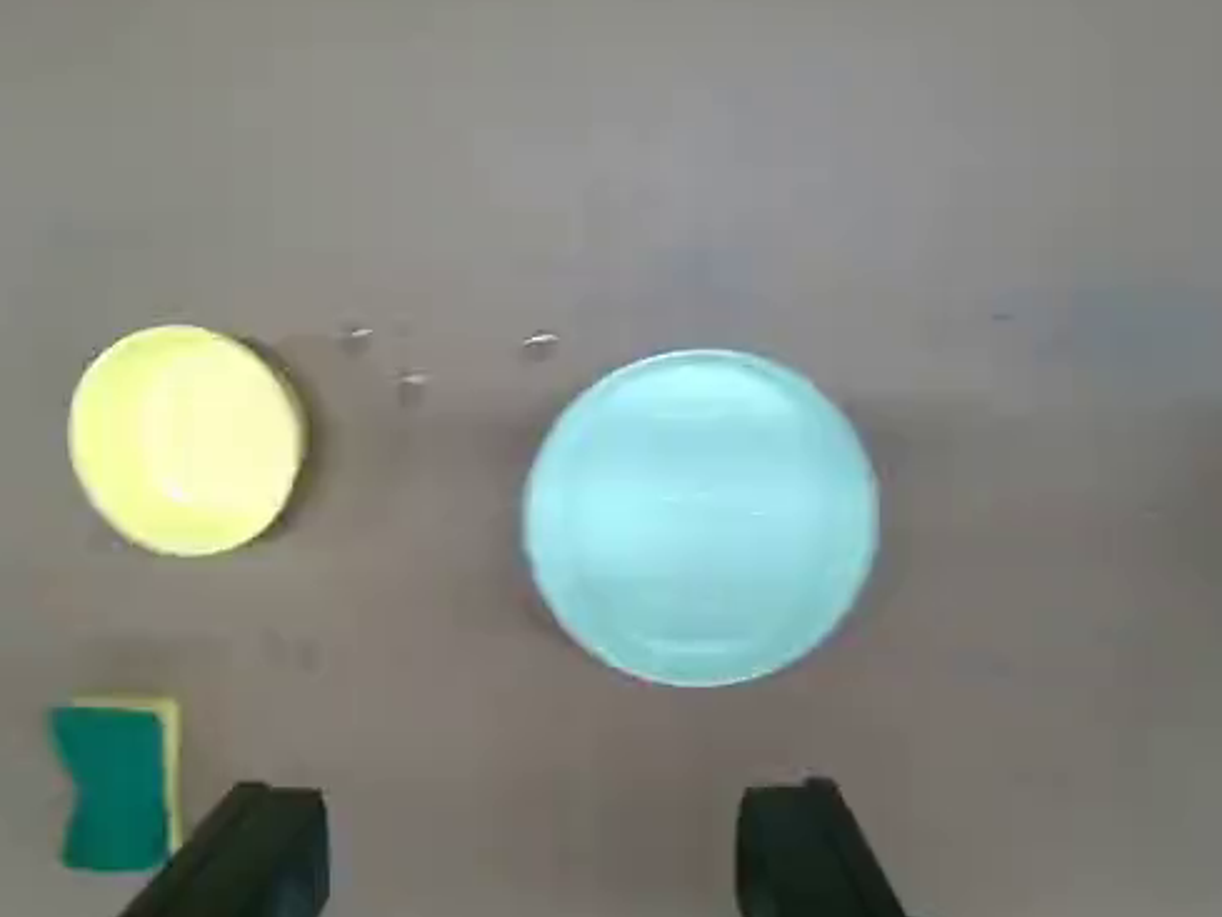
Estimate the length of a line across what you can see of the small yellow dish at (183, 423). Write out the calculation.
Physical size ≈ 12.0 cm
Edges: (99, 354), (269, 524)
Apparent size = √((269 - 99)² + (524 - 354)²) = 240 px
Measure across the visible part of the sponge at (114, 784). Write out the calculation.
Physical size ≈ 6.0 cm
Edges: (77, 785), (177, 783)
Apparent size = √((177 - 77)² + (785 - 783)²) = 100 px
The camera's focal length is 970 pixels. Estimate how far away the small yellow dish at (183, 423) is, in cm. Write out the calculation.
Depth = focal length · physical size / apparent size = 970 · 12.0 / 240 = 48.5 cm
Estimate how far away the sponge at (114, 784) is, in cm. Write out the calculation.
Depth = focal length · physical size / apparent size = 970 · 6.0 / 100 = 58.2 cm
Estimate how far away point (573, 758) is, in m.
0.566
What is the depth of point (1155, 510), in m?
0.517
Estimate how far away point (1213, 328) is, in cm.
49.6
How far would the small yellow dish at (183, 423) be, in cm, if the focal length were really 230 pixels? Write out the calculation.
Depth = focal length · physical size / apparent size = 230 · 12.0 / 240 = 11.5 cm
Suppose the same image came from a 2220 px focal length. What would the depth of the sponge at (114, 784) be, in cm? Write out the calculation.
Depth = focal length · physical size / apparent size = 2220 · 6.0 / 100 = 133.2 cm
